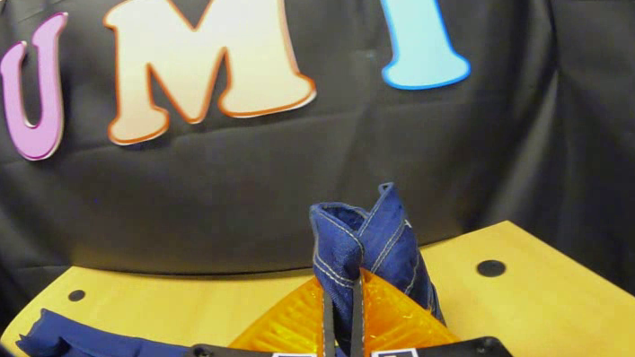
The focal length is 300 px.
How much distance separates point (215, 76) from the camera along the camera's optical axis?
44.0 cm

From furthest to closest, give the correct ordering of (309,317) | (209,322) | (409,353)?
1. (209,322)
2. (309,317)
3. (409,353)

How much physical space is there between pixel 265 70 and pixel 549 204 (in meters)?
0.741

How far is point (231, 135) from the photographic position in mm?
480

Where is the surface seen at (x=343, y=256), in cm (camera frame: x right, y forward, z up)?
(1.2, 13.9, -4.4)

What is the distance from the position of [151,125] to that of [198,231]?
0.855 ft

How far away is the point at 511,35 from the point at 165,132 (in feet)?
2.431

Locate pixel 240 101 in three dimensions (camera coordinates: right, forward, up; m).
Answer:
(-0.133, 0.458, 0.144)

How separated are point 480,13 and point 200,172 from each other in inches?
26.13

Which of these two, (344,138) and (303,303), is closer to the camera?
(303,303)

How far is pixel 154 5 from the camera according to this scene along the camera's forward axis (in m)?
0.379

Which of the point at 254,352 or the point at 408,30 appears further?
the point at 408,30

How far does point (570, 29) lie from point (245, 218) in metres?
0.842

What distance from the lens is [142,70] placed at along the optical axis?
1.410 ft

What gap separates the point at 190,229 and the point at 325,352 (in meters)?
0.551

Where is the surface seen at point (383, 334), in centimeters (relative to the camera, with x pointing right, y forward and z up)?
(2.2, 8.8, -6.5)

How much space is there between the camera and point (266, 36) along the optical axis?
42.0cm

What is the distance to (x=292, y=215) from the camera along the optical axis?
1.816 feet

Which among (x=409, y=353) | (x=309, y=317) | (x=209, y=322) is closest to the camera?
(x=409, y=353)

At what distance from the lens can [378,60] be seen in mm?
450

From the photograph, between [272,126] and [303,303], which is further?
[272,126]

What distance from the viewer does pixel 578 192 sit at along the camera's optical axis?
0.453m

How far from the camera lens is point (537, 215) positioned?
1.943ft
